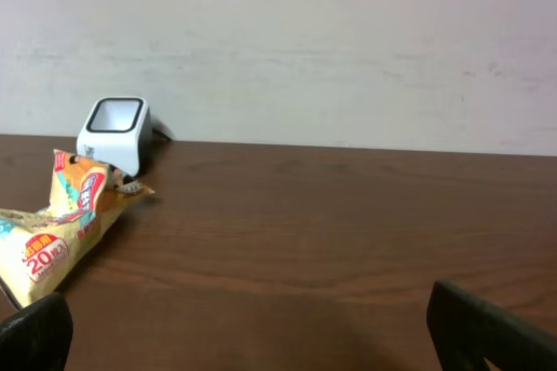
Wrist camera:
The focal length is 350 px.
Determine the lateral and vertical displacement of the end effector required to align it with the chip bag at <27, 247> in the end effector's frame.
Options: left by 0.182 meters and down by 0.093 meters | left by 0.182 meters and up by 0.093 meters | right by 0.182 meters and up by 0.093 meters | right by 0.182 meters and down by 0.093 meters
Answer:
left by 0.182 meters and down by 0.093 meters
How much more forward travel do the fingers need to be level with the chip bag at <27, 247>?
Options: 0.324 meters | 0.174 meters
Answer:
0.174 meters
